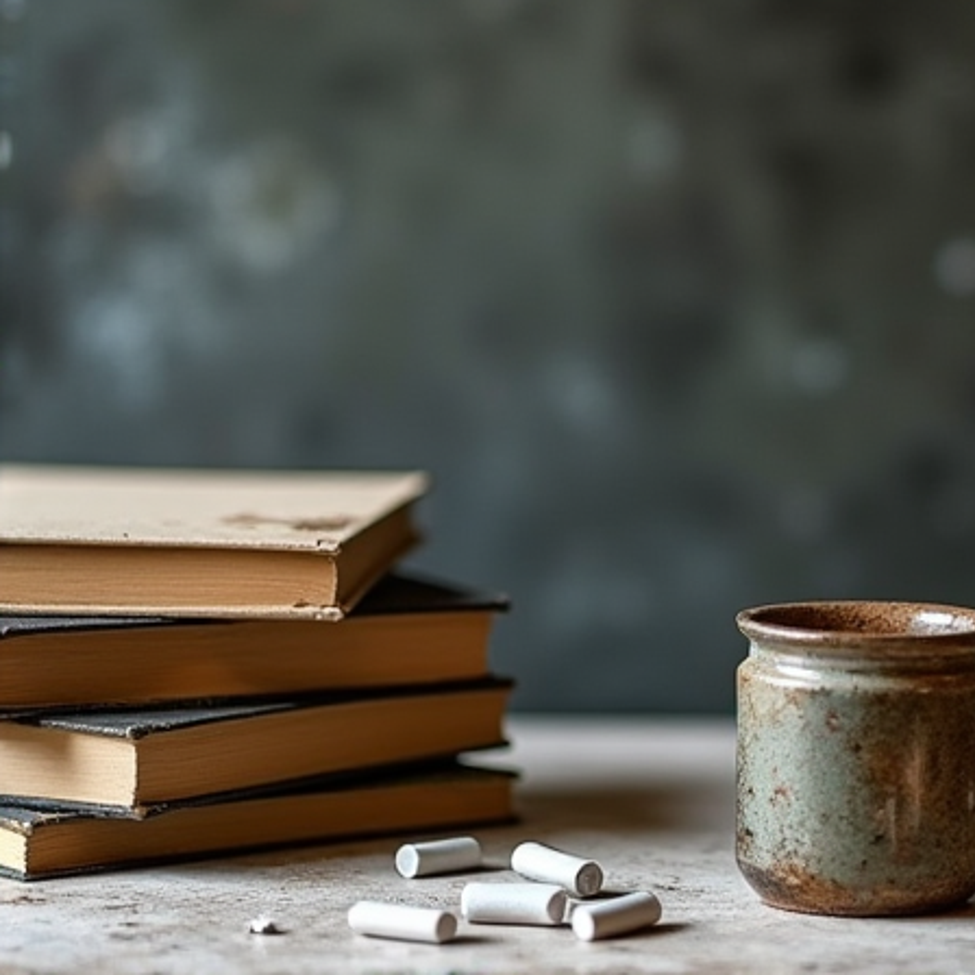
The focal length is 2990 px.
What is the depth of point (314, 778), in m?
0.78
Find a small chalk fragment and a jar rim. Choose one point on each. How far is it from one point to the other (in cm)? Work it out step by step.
Small chalk fragment: at (403, 921), depth ≈ 68.6 cm
Jar rim: at (871, 625), depth ≈ 74.4 cm
Offset across the image ≈ 12.8 cm
Depth offset = 74.4 - 68.6 = 5.8 cm
Distance = √(offset across the image² + depth offset²) = √(12.8² + 5.8²) = 14.1 cm
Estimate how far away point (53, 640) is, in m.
0.74
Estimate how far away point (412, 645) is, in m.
0.81
